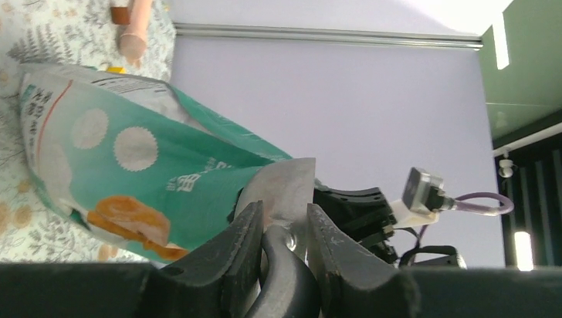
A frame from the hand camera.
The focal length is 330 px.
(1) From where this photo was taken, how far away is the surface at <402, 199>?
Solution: Roughly 14 in.
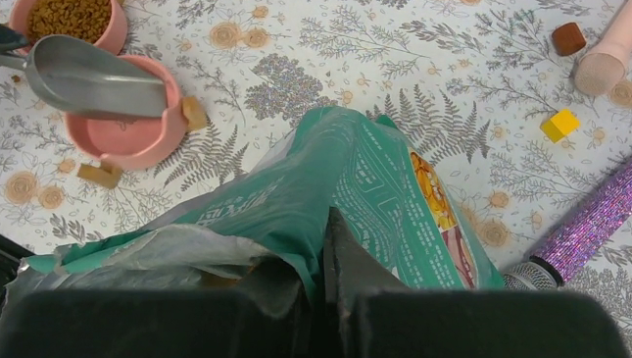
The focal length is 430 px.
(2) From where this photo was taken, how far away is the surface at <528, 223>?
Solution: Roughly 18 in.
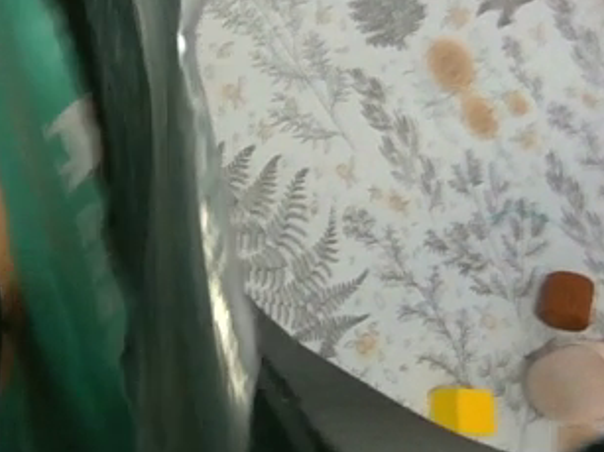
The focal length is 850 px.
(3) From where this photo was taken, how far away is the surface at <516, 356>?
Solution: Roughly 23 in.
